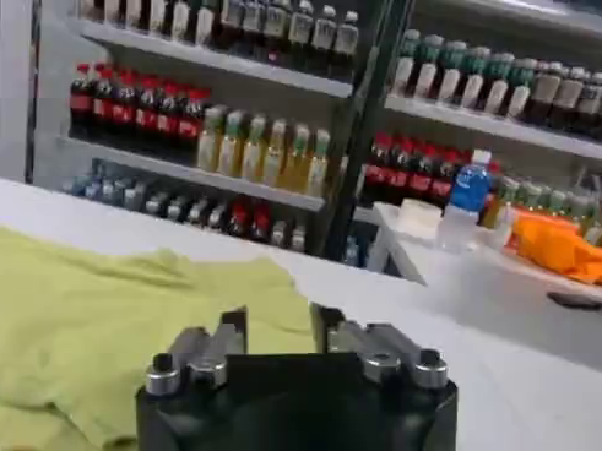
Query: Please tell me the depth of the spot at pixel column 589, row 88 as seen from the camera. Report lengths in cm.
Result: ~128.3 centimeters
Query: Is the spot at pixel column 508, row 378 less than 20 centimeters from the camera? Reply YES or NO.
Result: NO
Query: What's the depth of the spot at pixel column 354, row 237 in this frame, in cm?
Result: ~140.1 centimeters
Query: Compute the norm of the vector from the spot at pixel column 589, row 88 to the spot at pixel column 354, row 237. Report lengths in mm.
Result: ~829 millimeters
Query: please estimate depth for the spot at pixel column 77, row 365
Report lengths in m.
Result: ~0.270 meters
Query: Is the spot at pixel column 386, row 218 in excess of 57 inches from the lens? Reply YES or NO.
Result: NO
